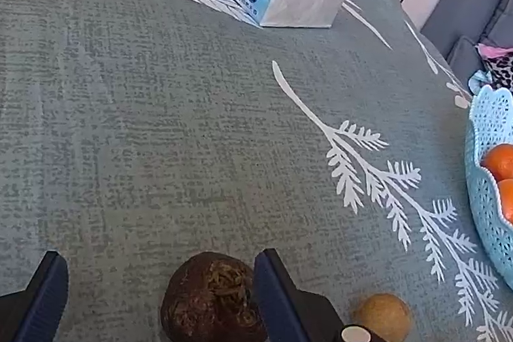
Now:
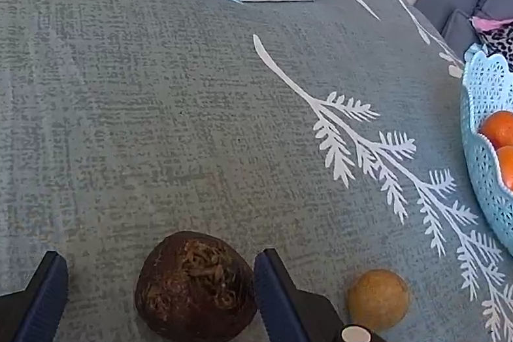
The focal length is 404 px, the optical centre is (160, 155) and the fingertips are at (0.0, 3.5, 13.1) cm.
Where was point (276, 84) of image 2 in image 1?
[293, 111]
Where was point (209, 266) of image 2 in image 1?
[233, 286]
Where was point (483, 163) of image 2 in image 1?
[485, 195]
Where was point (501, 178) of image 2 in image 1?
[501, 210]
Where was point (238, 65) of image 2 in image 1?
[258, 90]
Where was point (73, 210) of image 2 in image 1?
[101, 227]
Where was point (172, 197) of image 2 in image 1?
[194, 217]
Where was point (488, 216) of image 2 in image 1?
[486, 245]
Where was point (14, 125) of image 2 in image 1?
[44, 140]
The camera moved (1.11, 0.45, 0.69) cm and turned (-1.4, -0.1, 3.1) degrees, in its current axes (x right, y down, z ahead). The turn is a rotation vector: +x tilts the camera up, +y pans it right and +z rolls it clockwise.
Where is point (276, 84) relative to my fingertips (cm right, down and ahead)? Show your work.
Same point in image 1: (293, 111)
Lens distortion: too large to triangulate
Depth by eye ≈ 21.7 cm
Right of the camera ≈ 6.5 cm
Down from the camera ≈ -4.0 cm
From the fingertips = (right, down, depth) - fingertips = (6.5, -4.0, 21.7) - (0.0, 3.5, 13.1) = (6.5, -7.5, 8.6) cm
Between the fingers? no
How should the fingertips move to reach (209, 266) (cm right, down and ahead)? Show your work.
Same point in image 1: (233, 286)
Lens distortion: too large to triangulate
Depth by eye ≈ 12.0 cm
Right of the camera = (x - centre x) · depth / focal length = (209 - 160) · 12.0 / 404 = 1.5 cm
Down from the camera = (y - centre y) · depth / focal length = (266 - 155) · 12.0 / 404 = 3.3 cm
From the fingertips = (right, down, depth) - fingertips = (1.5, 3.3, 12.0) - (0.0, 3.5, 13.1) = (1.5, -0.2, -1.1) cm
Between the fingers? yes
